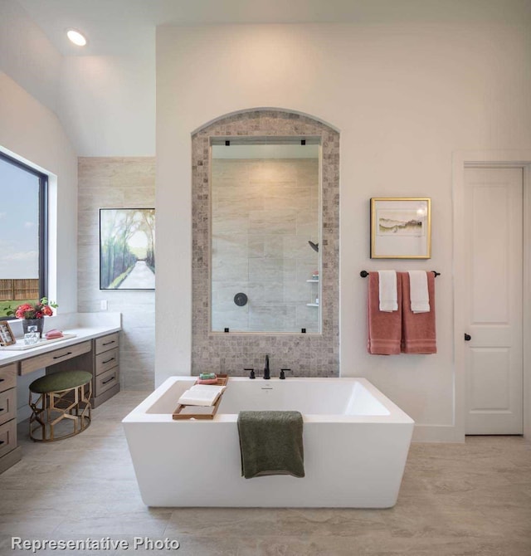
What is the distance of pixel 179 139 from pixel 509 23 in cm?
268

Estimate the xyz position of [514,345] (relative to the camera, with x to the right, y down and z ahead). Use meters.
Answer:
(2.05, 0.55, 2.63)

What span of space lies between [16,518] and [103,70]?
3.55 meters

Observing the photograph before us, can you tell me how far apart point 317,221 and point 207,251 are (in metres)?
0.92

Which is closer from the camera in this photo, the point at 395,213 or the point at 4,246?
the point at 395,213

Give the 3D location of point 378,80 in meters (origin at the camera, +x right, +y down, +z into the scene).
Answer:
(0.88, -1.53, 2.50)

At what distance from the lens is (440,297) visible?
2.52 meters

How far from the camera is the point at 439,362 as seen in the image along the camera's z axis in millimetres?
2516

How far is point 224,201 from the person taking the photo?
2631 millimetres

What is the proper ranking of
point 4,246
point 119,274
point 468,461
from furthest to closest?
point 119,274, point 4,246, point 468,461

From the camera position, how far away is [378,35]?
2.49 meters

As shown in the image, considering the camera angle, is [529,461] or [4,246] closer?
[529,461]

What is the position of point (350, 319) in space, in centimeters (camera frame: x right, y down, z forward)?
(66, 33, 251)

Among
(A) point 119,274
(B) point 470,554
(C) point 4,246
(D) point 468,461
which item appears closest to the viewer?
(B) point 470,554

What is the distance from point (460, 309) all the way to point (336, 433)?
151 centimetres

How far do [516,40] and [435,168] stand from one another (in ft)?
3.76

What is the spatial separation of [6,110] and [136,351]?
2.62 metres

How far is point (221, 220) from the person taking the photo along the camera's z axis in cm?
263

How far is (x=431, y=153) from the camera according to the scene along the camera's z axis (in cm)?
251

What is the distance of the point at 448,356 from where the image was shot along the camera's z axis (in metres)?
2.52

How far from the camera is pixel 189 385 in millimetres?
2344

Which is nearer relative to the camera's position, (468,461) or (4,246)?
(468,461)

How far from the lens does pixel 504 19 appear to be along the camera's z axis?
2.42 metres
